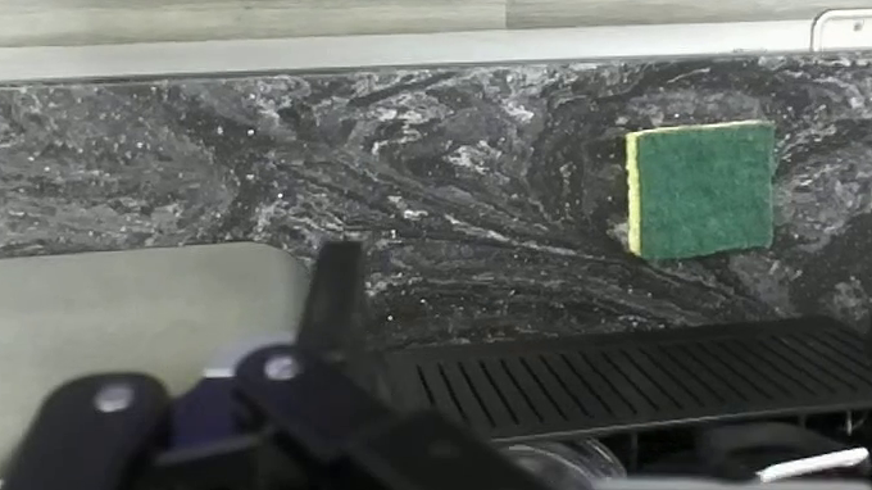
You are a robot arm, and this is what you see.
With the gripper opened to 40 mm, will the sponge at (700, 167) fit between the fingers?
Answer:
no
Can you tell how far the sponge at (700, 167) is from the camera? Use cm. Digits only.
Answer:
52.4
